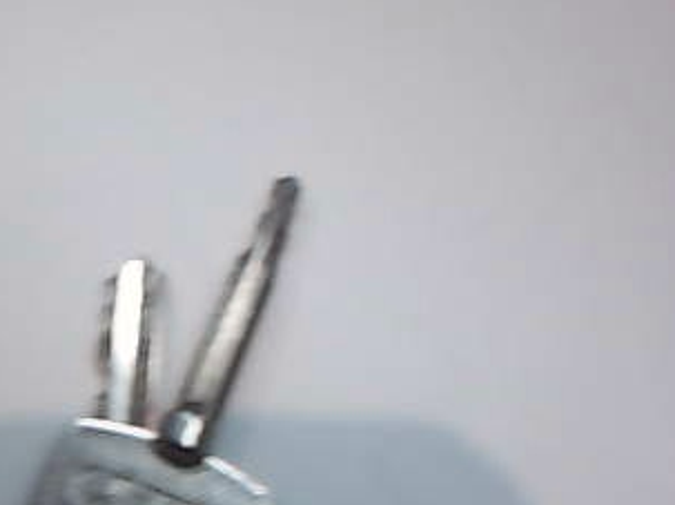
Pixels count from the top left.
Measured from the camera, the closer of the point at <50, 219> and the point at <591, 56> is the point at <50, 219>.
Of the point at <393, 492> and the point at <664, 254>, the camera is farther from the point at <664, 254>.
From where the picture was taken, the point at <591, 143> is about 15.9 centimeters away.
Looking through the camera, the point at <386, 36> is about 16.3 centimeters away.
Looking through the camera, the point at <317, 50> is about 16.0 centimeters away.
